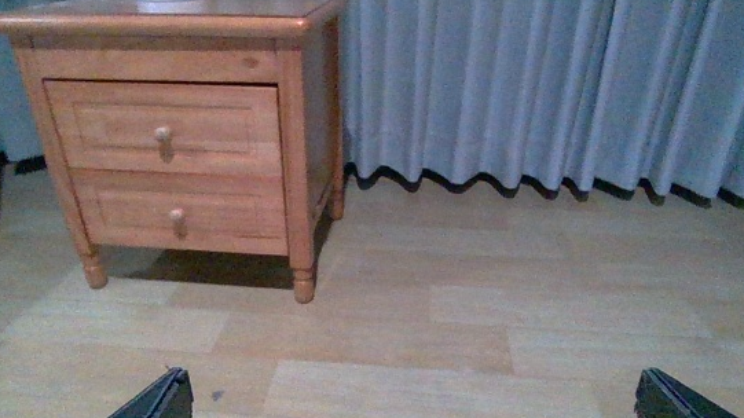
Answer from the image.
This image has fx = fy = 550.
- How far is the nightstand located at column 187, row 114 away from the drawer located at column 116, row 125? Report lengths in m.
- The segment joining the nightstand located at column 187, row 114 and the drawer located at column 116, row 125 has a length of 0.119 meters.
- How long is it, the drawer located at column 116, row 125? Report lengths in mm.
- At full length, the drawer located at column 116, row 125 measures close to 354 millimeters.
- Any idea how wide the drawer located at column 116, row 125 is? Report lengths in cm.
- From the image, the width of the drawer located at column 116, row 125 is estimated at 13.6 centimeters.
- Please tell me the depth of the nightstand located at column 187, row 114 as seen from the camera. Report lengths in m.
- Looking through the camera, the nightstand located at column 187, row 114 is about 0.825 meters away.
